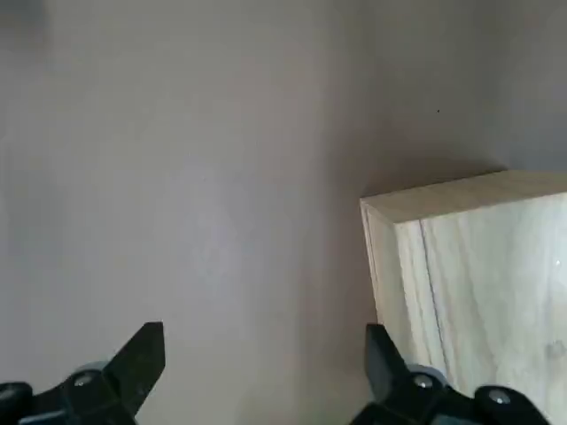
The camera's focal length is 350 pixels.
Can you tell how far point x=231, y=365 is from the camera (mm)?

Roughly 620 mm

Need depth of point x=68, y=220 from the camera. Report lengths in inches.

Roughly 22.9 in

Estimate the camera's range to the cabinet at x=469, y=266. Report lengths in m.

Roughly 0.387 m

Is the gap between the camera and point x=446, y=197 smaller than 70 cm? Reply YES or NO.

YES

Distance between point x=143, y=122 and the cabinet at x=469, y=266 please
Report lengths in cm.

Roughly 51.4 cm

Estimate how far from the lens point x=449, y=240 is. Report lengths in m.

Roughly 0.383 m

